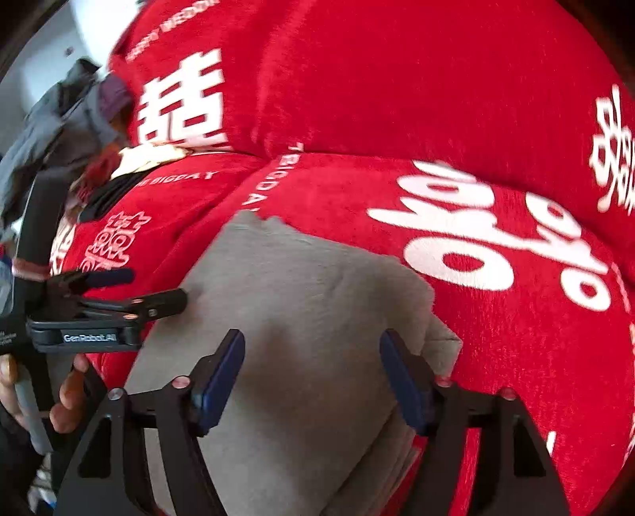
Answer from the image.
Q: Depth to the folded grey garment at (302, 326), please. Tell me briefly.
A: The distance between the lens and the folded grey garment at (302, 326) is 152 mm.
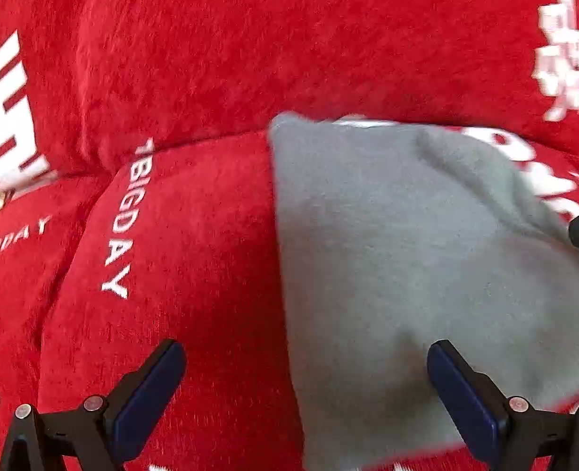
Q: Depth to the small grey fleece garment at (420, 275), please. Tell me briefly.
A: The distance between the lens and the small grey fleece garment at (420, 275) is 147 mm.
